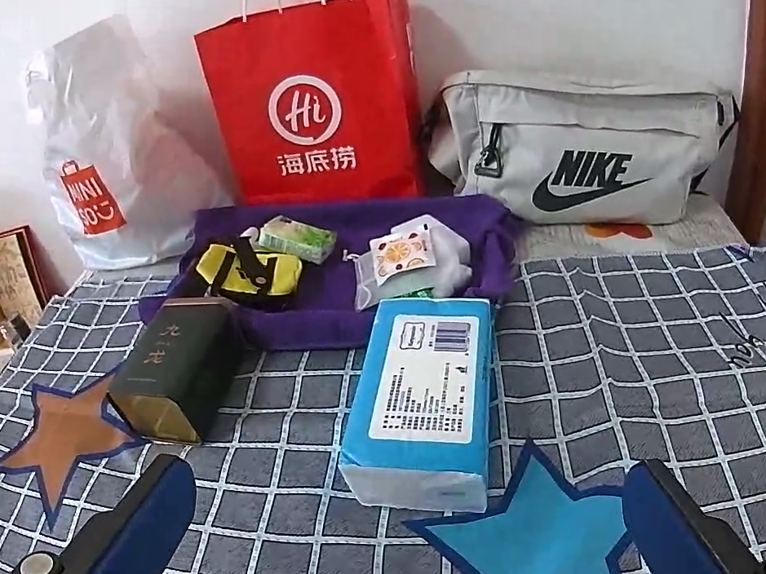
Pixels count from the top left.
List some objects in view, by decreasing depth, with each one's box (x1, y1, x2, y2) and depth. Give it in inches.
1. green tissue packet: [256, 215, 337, 264], 20.8 in
2. beige Nike bag: [427, 71, 735, 224], 20.4 in
3. white plastic bag: [24, 15, 232, 269], 20.0 in
4. yellow black pouch: [190, 237, 303, 310], 19.6 in
5. purple fabric basket: [139, 196, 520, 350], 17.2 in
6. dark green box: [108, 298, 244, 444], 14.0 in
7. blue tissue pack: [339, 298, 493, 512], 12.0 in

